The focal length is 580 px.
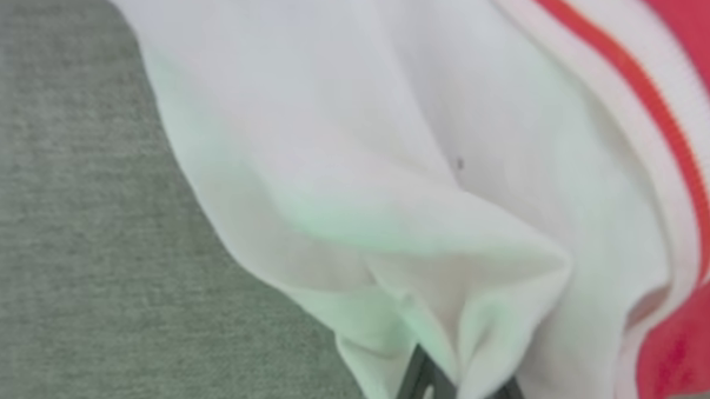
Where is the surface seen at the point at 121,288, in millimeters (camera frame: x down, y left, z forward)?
(18, 45, 120)

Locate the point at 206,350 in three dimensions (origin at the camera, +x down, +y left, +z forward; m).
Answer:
(0.031, 0.030, 0.121)

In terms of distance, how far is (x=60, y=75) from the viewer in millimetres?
118

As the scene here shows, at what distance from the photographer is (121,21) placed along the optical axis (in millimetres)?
117

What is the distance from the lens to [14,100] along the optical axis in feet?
0.388

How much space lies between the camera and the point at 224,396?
0.122m

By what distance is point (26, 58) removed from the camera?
0.118m

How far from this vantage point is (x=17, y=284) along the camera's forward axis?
121 millimetres

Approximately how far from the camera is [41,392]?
0.402ft

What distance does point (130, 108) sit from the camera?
0.118m

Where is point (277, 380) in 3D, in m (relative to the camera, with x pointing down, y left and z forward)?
(0.038, 0.016, 0.121)

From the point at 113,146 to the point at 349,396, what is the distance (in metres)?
0.067

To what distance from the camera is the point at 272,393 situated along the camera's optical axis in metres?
0.121

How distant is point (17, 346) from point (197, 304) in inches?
1.39
